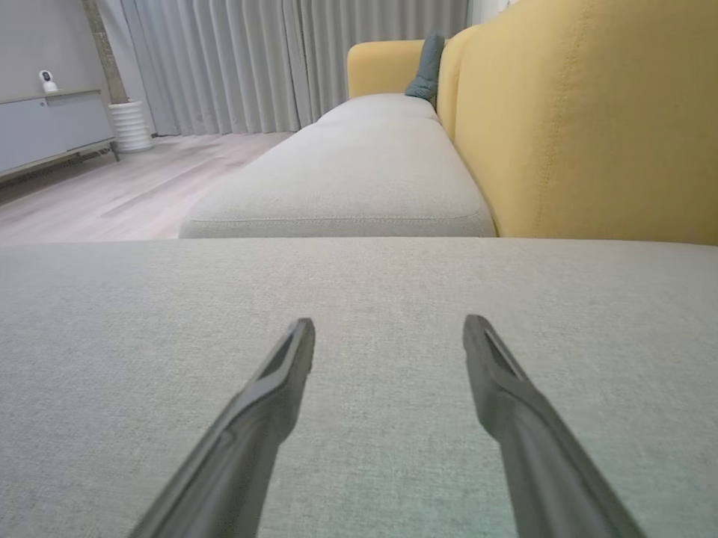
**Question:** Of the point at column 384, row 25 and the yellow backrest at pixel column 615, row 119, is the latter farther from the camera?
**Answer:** no

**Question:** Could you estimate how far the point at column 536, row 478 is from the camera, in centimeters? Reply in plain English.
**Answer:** The estimated depth of the point at column 536, row 478 from the camera is 6.0 cm.

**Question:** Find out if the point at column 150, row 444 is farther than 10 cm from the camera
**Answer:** yes

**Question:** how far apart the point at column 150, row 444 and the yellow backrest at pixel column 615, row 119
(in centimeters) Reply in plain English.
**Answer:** In the real scene, the point at column 150, row 444 and the yellow backrest at pixel column 615, row 119 are separated by 56.0 cm, point to point.

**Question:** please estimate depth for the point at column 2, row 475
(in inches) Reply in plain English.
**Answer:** In camera coordinates, the point at column 2, row 475 has a depth of 7.2 in.

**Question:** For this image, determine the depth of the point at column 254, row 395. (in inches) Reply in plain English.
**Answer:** From the lens, the point at column 254, row 395 is about 3.1 in away.

